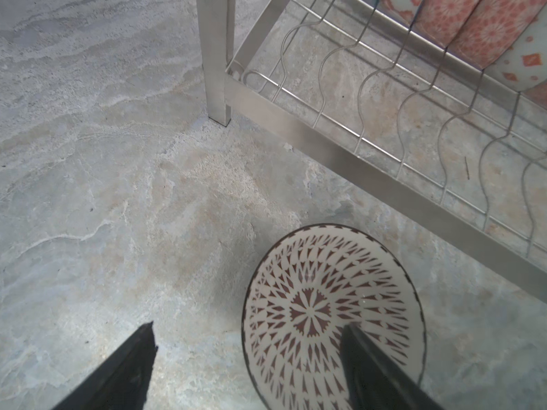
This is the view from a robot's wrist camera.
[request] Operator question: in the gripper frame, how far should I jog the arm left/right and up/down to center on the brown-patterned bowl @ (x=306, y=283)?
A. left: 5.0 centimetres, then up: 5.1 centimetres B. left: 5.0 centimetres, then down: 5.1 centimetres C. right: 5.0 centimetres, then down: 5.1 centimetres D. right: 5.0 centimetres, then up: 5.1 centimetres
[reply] C
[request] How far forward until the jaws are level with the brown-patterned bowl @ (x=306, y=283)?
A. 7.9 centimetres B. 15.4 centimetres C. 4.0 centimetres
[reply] A
